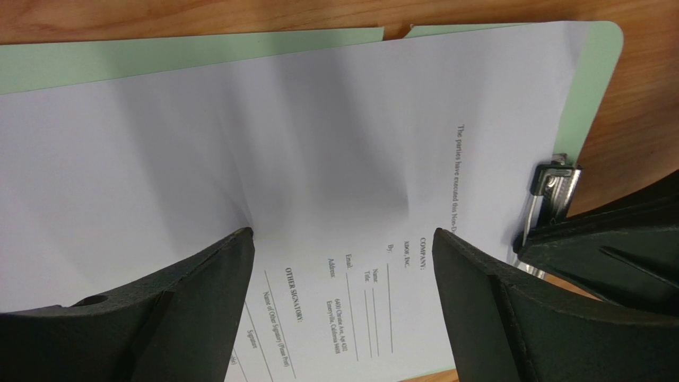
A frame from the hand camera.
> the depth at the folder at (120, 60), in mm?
The depth is 108 millimetres.
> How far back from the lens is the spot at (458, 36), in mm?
141 millimetres or so.
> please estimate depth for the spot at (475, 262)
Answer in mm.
104 millimetres or so.
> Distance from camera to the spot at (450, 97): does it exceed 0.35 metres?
no
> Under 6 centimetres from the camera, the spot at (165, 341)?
no
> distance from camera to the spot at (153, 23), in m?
Approximately 0.106 metres.
